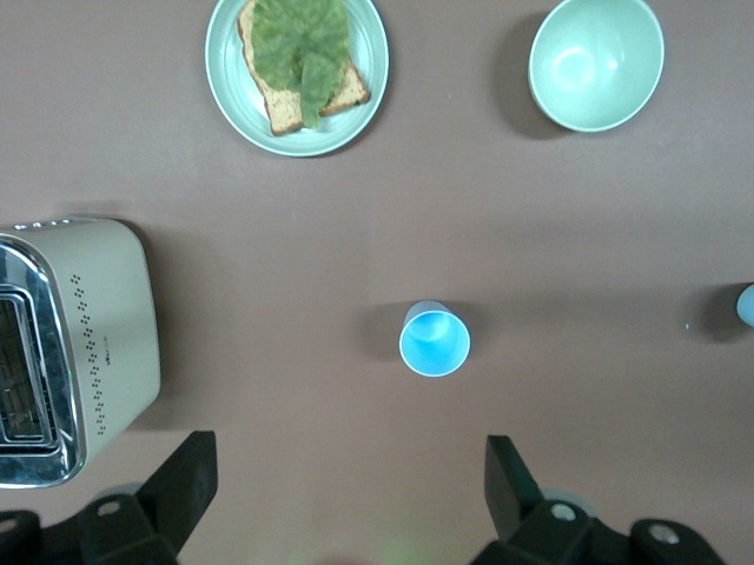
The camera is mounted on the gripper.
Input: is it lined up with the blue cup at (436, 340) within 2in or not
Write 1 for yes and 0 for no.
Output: 0
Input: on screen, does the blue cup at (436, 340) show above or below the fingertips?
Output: In the photo, the blue cup at (436, 340) is above the fingertips.
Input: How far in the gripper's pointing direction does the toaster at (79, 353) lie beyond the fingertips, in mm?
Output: The forward offset of the toaster at (79, 353) from the gripper's fingertips along the approach axis is 261mm.
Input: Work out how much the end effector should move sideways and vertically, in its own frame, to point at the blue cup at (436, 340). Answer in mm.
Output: The sideways and vertical offset from the gripper's axis to the blue cup at (436, 340) is 79mm right and 39mm down.
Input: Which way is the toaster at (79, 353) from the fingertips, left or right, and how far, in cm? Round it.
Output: The arm's lateral step to align the jaws with the toaster at (79, 353) is 27cm left.
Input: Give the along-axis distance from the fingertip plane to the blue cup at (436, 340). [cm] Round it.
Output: Measured along the approach axis, the fingertips are short of the blue cup at (436, 340) by 40cm.
